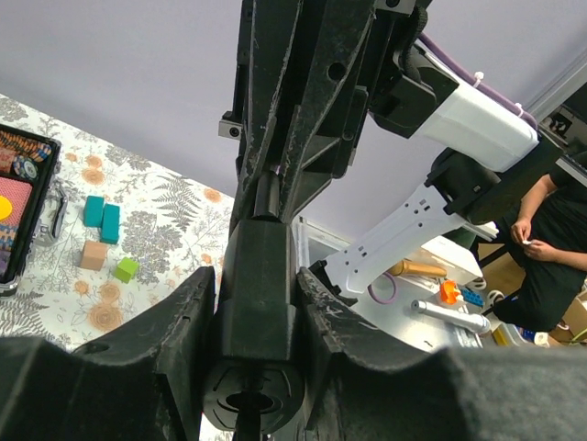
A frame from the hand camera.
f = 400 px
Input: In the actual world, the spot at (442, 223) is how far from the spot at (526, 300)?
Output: 71.0in
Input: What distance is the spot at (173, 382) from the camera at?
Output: 3.0in
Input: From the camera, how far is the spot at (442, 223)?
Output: 20.5in
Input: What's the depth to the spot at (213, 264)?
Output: 27.4in
